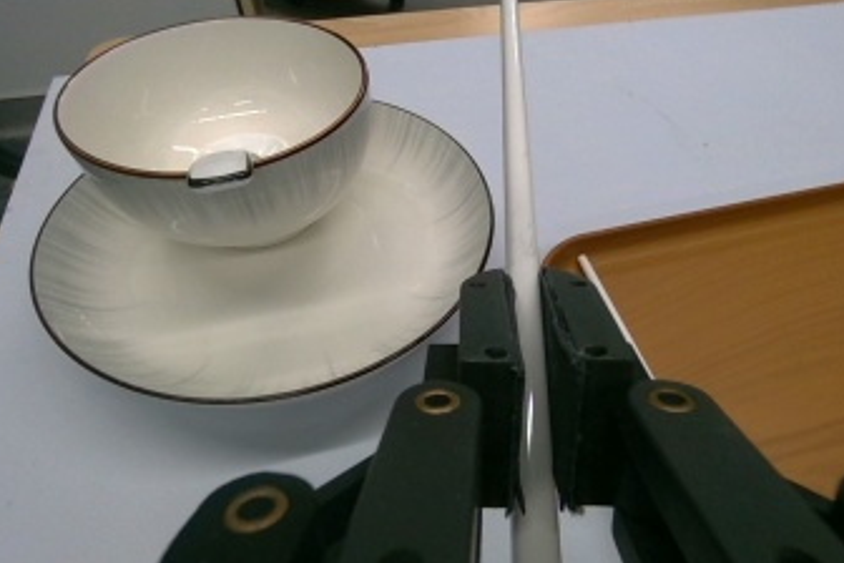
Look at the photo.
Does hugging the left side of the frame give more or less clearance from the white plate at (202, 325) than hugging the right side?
less
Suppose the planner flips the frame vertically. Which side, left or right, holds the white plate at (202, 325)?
left
